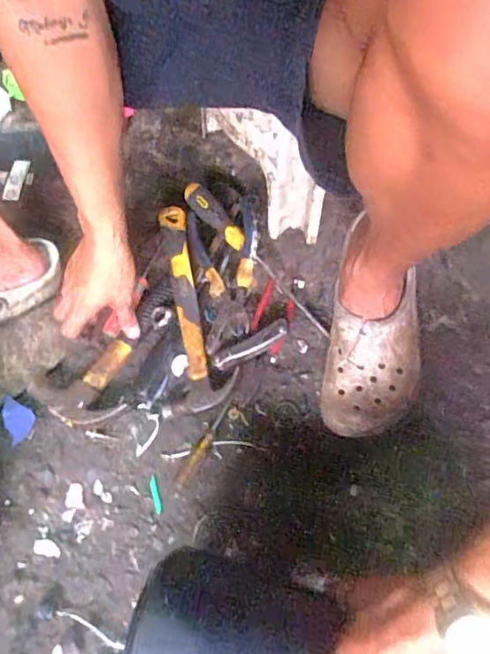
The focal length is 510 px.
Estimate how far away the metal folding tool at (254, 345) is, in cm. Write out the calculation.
Edge pixels: (214, 367), (287, 328)
True size across the view ≈ 10.3 cm
Size in the image = √((287 − 214)² + (367 − 328)²) = 83 px
Depth = focal length × true size ÷ size in the image = 510 × 10.3 ÷ 83 = 63.3 cm
